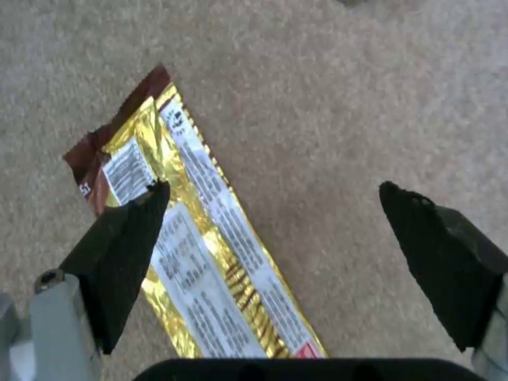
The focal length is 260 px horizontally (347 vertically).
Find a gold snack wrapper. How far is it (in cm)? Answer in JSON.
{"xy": [219, 200], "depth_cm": 17.3}
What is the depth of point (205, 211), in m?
0.170
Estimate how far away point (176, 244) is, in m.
0.166
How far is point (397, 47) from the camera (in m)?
0.203
